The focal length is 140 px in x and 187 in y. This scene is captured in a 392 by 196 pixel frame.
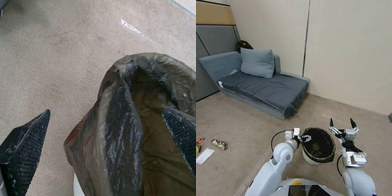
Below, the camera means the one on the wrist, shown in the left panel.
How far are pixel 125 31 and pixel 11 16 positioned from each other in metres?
0.443

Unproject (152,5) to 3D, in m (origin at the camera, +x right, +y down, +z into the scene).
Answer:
(0.306, -0.389, 0.819)

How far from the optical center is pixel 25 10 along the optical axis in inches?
19.51

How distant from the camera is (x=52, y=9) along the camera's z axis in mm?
541

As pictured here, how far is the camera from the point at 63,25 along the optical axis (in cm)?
53.3

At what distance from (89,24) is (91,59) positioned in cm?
13.3

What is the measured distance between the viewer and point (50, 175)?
34.6 centimetres

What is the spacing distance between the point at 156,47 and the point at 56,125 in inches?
21.36

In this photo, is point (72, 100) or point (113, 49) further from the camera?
point (113, 49)

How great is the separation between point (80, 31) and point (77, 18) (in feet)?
0.164

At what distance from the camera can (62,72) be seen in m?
0.464

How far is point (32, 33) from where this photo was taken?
473mm

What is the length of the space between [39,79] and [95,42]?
0.244 metres

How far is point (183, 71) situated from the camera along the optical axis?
0.241 meters

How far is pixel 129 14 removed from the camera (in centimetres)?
70.8

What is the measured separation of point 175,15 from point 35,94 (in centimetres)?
87.6

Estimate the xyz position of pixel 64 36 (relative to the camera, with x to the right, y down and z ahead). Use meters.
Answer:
(-0.120, -0.166, 0.517)

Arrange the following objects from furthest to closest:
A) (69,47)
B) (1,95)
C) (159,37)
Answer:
(159,37) → (69,47) → (1,95)

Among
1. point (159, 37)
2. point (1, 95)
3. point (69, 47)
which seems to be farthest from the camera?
point (159, 37)

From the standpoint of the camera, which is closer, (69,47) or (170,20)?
(69,47)

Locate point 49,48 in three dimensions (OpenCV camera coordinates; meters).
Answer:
(-0.163, -0.124, 0.476)

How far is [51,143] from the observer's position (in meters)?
0.374

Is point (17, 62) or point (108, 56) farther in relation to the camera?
point (108, 56)
